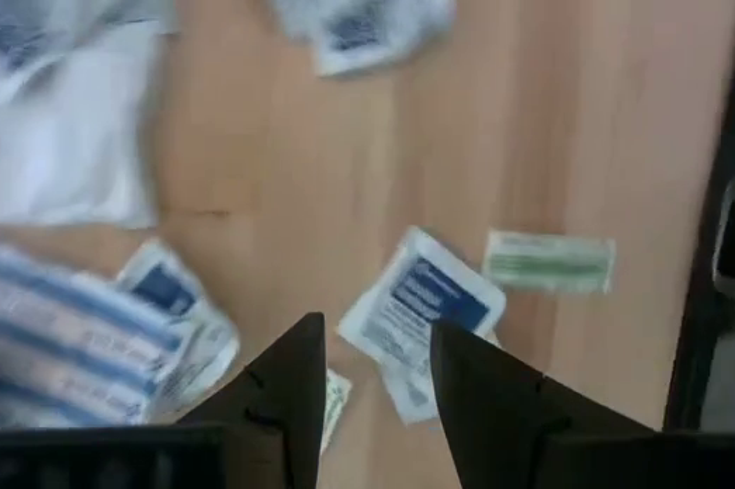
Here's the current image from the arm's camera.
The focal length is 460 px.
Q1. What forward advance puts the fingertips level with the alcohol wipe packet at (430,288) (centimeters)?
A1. ~7.1 cm

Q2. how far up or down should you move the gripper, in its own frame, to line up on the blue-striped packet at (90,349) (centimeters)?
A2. down 2.9 cm

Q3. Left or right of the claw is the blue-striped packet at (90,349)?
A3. left

